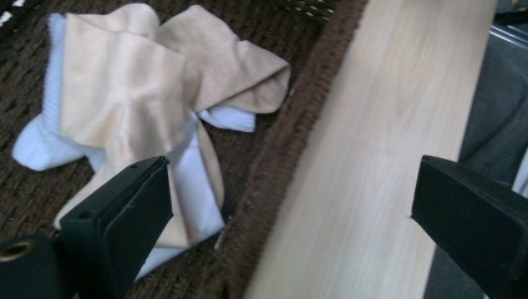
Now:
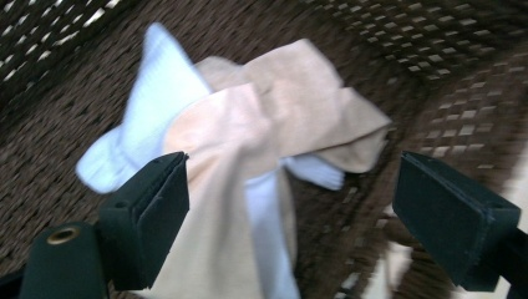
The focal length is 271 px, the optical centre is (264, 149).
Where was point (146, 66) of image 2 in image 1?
[53, 52]
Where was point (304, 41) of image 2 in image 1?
[196, 7]
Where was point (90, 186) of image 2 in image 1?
[28, 167]
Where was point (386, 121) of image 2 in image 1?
[283, 64]
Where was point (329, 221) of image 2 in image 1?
[252, 161]
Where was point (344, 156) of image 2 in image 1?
[251, 100]
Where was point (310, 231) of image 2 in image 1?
[235, 171]
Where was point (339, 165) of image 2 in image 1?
[248, 109]
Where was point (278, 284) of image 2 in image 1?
[204, 215]
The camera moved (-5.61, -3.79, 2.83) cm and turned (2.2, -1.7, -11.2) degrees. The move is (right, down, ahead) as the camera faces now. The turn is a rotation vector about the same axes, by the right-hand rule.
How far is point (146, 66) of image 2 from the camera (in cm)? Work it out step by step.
In image 1: (53, 52)
Lens distortion: small
Without the rotation = (53, 52) rotated by (-2.2, 1.7, 11.2) degrees = (89, 29)
Disparity in x = 89 - 146 = -57 px
Pixels from centre = 89 - 264 = -175 px
Depth = (focal length × move right - pixels from centre × move ahead) / disparity = (271 × (-5.61) - (-175) × 2.83) / (-57) = (-1520.31 - (-495.25)) / (-57) = -1025.06 / (-57) = 18.0 cm
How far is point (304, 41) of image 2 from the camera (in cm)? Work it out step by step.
In image 1: (196, 7)
Lens distortion: small
Without the rotation = (196, 7) rotated by (-2.2, 1.7, 11.2) degrees = (233, 11)
Disparity in x = 233 - 304 = -71 px
Pixels from centre = 233 - 264 = -31 px
Depth = (focal length × move right - pixels from centre × move ahead) / disparity = (271 × (-5.61) - (-31) × 2.83) / (-71) = (-1520.31 - (-87.73)) / (-71) = -1432.58 / (-71) = 20.2 cm
